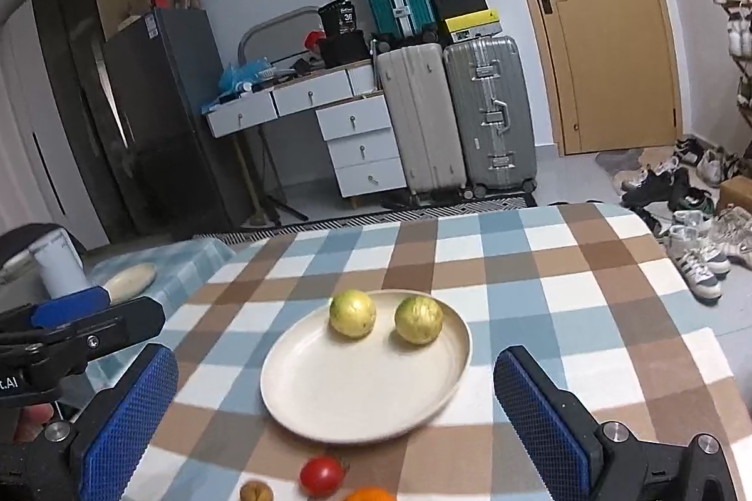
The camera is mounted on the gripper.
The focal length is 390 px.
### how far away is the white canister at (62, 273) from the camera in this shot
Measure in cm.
97 centimeters

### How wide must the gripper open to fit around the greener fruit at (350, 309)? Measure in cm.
5 centimeters

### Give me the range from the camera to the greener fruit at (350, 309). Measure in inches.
15 inches

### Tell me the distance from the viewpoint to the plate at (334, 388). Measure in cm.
34 centimeters

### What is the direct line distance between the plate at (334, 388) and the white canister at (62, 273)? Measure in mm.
1049 millimeters

